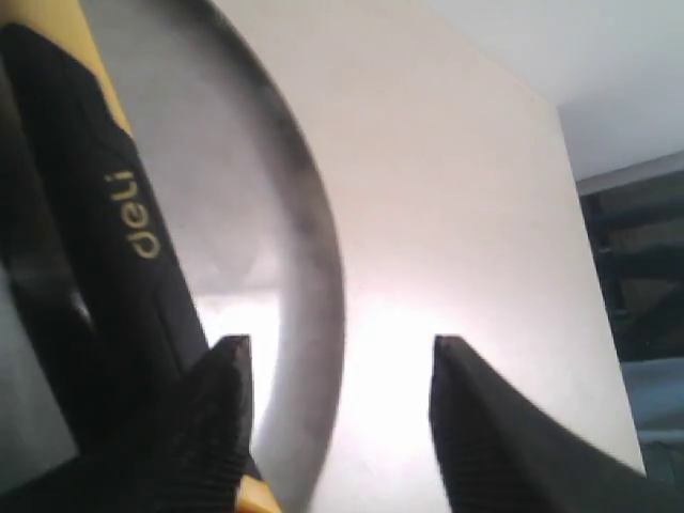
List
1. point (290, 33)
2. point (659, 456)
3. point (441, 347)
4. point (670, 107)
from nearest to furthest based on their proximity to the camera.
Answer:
point (441, 347) < point (290, 33) < point (670, 107) < point (659, 456)

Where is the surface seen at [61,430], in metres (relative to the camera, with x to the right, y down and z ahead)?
(-0.076, 0.053, 0.144)

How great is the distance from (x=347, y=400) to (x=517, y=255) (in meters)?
0.267

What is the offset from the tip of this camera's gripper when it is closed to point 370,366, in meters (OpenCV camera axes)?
(0.013, 0.034, 0.140)

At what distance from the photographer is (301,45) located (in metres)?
0.276

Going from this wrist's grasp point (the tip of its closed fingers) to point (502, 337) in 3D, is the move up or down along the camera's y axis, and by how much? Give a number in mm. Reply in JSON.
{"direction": "down", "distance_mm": 45}

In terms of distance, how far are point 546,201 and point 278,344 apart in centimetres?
43.5

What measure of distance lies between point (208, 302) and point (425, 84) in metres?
0.264

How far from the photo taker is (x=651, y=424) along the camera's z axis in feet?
5.370

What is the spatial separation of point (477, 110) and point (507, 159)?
0.061 metres

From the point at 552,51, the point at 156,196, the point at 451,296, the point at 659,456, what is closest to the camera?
the point at 156,196

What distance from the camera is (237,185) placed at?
210 millimetres

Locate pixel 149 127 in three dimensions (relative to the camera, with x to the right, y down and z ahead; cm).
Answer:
(-6.7, -3.7, 18.6)

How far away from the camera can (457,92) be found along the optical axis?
43.4 centimetres

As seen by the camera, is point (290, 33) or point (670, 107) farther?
point (670, 107)

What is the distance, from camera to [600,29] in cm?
53.8

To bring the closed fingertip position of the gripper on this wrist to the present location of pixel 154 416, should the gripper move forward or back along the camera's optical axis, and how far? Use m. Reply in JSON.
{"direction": "back", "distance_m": 0.038}

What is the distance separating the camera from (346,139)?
0.290 m

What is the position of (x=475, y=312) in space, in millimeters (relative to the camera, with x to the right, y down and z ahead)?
(93, 55, 364)

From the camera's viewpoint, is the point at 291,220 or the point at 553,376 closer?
the point at 291,220

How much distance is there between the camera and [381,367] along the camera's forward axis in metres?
0.266

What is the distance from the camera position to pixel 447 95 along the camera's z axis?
0.414 metres

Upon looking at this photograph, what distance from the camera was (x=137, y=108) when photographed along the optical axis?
183 millimetres

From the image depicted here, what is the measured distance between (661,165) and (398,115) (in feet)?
3.318

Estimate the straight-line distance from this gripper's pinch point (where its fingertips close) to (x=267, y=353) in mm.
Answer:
89

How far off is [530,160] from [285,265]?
1.326 feet

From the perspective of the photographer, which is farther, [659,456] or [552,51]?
[659,456]
